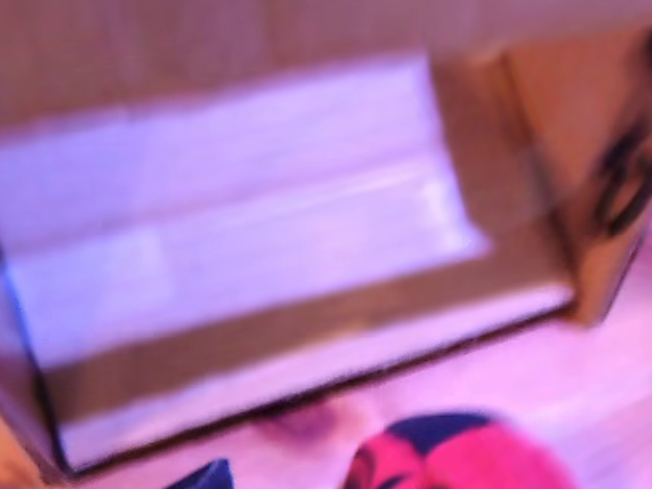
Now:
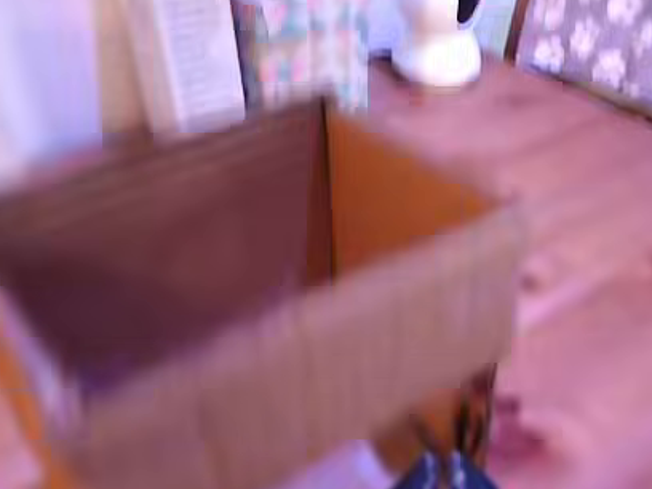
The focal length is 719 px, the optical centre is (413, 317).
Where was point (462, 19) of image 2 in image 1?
out of view
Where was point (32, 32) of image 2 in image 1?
out of view
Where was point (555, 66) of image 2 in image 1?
out of view
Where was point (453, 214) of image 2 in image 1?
out of view
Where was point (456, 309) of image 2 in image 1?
out of view
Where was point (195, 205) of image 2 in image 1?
out of view
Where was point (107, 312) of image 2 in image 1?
out of view
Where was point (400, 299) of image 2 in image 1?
out of view
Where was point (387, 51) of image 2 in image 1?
out of view
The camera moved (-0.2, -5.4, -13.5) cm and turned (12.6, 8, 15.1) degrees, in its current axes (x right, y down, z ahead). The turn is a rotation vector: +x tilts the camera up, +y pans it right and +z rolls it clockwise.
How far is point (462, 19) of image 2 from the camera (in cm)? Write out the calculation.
Match in image 1: out of view, so can't triangulate
Depth ≈ 64.3 cm
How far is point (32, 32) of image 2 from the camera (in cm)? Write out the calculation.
Match in image 1: out of view, so can't triangulate
Depth ≈ 50.1 cm
